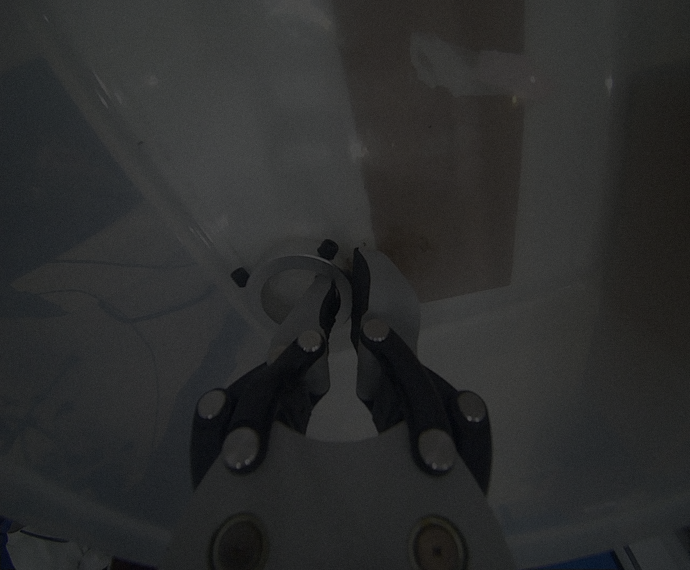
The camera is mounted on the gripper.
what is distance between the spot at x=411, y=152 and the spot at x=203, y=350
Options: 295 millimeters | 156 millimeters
156 millimeters
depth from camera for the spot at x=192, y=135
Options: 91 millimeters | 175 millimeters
91 millimeters
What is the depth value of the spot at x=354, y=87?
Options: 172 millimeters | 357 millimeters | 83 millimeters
83 millimeters
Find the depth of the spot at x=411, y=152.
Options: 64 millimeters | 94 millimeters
94 millimeters
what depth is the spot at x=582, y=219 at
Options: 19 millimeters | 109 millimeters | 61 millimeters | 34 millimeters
109 millimeters
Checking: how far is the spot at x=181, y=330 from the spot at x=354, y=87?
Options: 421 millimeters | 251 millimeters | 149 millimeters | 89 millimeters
149 millimeters
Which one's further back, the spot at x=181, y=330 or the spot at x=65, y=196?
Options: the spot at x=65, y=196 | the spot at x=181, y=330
the spot at x=181, y=330
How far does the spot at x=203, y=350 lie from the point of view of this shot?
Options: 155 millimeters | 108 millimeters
155 millimeters
